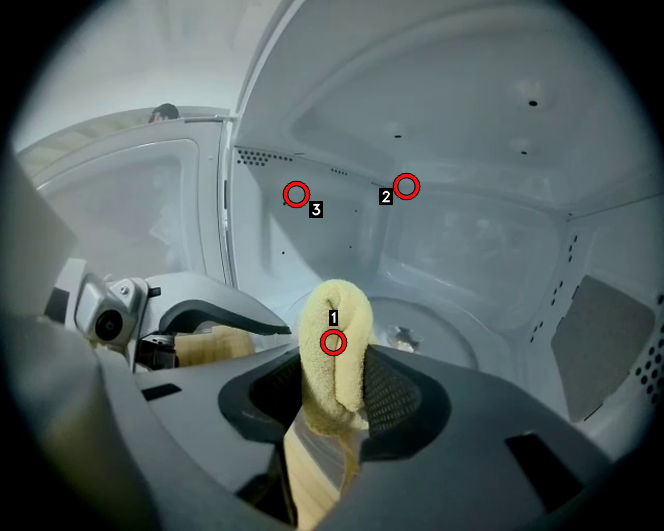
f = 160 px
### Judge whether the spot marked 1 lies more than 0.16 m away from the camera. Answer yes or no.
No.

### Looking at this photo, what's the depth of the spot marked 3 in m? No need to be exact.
0.18 m.

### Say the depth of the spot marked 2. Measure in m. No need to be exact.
0.24 m.

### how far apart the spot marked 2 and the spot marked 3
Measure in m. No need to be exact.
0.19 m.

